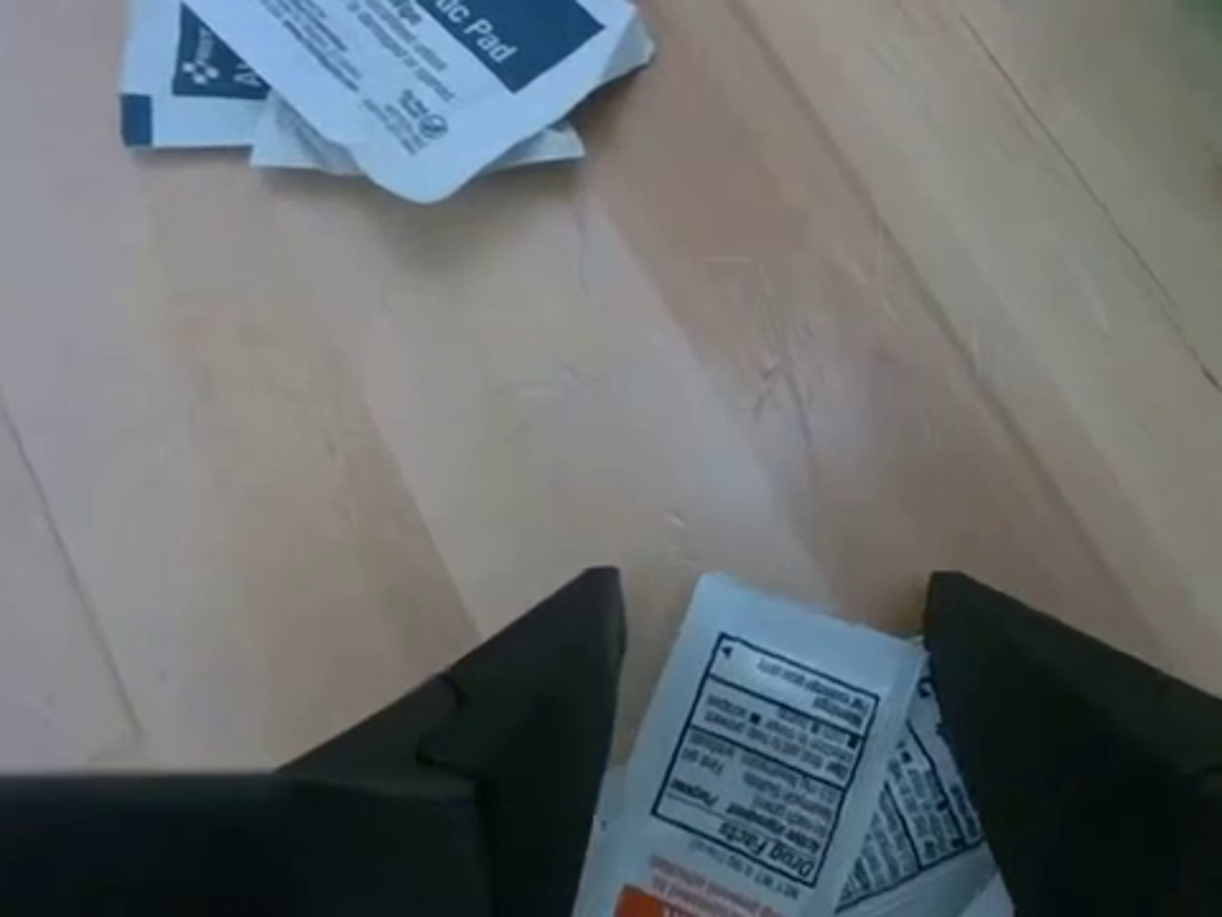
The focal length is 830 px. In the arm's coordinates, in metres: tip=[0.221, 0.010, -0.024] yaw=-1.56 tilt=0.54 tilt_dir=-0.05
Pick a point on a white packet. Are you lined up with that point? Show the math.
White packet: at (772, 729)
Going straight down, the gripper lands at: (772, 597)
Offset right in the image ~ 0.000 m
Offset up in the image ~ -0.018 m
Image right, in the arm's axes = (cos(yaw), sin(yaw)) = (cos(-1.56), sin(-1.56)) = (0.011, -1.000)
Image up, in the arm's axes = (-sin(yaw), cos(yaw)) = (1.000, 0.011)
Move = offset right * image right + offset up * image up = 0.000 * (0.011, -1.000) + (-0.018) * (1.000, 0.011) = (-0.018, 0.000) m
Goal = tip + move = (0.221, 0.010) + (-0.018, 0.000) = (0.203, 0.010) m
Length of the move = sqrt((-0.018)**2 + 0.000**2) = 0.018 m
Lined up (within 0.02 m)? 0.018 < 0.02, so yes
